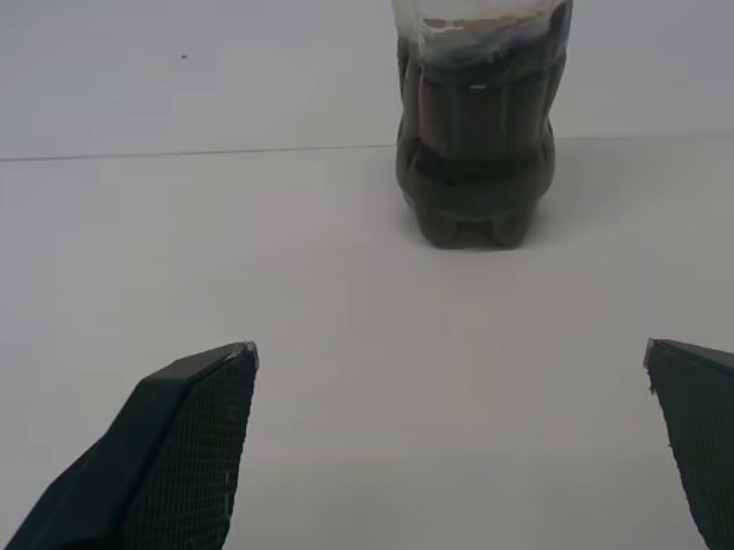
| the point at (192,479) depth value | 3 inches |
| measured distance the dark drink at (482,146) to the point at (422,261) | 2 inches |
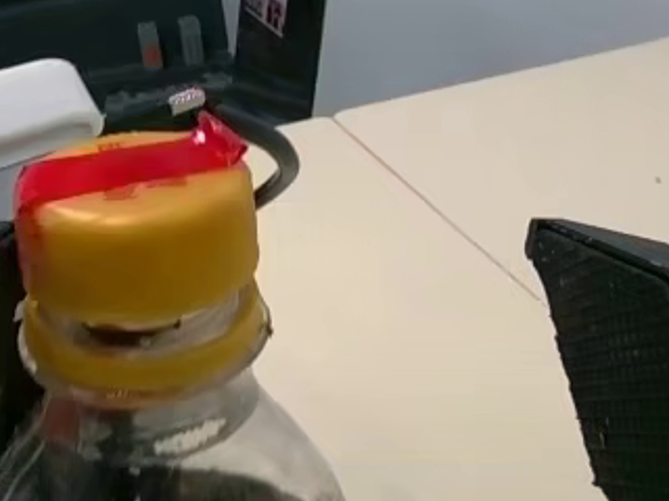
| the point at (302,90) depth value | 39 inches |
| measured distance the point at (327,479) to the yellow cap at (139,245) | 2 inches |
